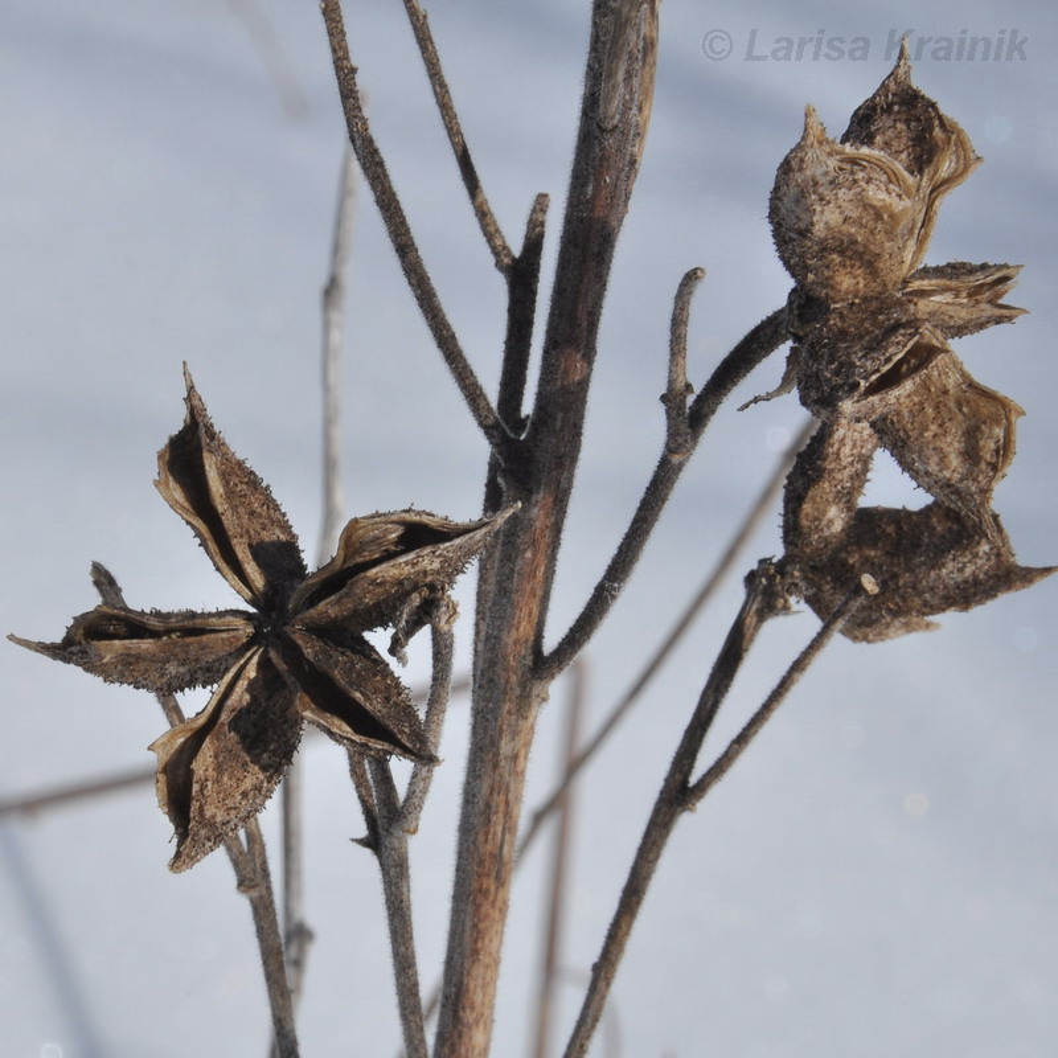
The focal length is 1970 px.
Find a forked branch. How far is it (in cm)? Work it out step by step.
Location: (665, 470)
Opposite edges: (554, 676), (776, 311)
Span in the image = sqrt((776 - 554)^2 + (676 - 311)^2) = 427 px
True span: about 2.1 cm
Depth = focal length * true span / span in the image = 1970 * 2.1 / 427 = 9.7 cm
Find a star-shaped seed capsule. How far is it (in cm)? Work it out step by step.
Location: (269, 636)
Opposite edges: (158, 795), (388, 513)
Span in the image = sqrt((388 - 158)^2 + (795 - 513)^2) = 364 px
True span: about 1.7 cm
Depth = focal length * true span / span in the image = 1970 * 1.7 / 364 = 9.2 cm
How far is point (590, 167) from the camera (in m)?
0.097
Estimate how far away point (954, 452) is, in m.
0.094
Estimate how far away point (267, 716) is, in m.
0.095
